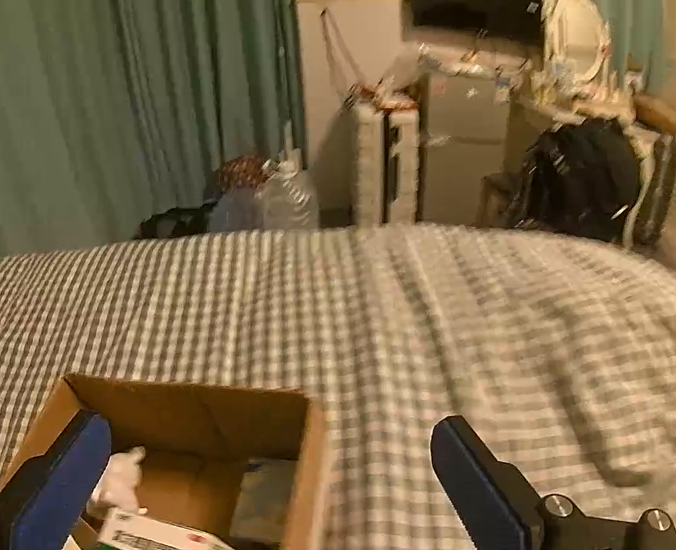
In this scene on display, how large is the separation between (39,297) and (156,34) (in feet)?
6.268

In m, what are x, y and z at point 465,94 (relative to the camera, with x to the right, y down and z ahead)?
(0.594, -0.805, 1.670)

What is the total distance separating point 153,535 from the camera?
191 millimetres

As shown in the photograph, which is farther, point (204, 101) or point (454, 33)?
point (204, 101)

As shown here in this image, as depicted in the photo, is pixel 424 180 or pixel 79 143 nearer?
pixel 79 143

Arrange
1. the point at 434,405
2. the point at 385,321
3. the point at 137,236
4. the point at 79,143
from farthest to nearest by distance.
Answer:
the point at 137,236 > the point at 79,143 > the point at 385,321 > the point at 434,405

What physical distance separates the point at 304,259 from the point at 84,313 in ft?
1.045

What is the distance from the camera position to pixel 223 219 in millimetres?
1814

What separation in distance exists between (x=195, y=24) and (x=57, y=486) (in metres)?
2.327

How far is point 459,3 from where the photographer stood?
1718 mm

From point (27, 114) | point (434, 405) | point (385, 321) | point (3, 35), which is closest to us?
point (434, 405)

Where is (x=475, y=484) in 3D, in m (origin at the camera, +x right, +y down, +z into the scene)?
(0.036, 0.050, 0.088)

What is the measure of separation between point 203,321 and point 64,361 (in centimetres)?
19.1

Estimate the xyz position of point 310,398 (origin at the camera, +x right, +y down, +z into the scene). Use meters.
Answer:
(-0.017, 0.078, 0.254)

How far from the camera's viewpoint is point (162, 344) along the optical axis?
0.448 metres

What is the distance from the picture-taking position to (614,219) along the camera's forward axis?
1.051m

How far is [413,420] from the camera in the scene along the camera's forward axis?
34.9 centimetres

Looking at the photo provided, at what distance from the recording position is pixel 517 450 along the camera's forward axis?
323mm

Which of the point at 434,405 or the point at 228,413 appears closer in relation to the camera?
the point at 228,413

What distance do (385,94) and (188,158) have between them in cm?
117.4

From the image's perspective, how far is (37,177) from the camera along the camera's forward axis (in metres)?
1.150

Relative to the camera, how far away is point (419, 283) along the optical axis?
49.2 cm

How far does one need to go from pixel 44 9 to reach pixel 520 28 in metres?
2.231
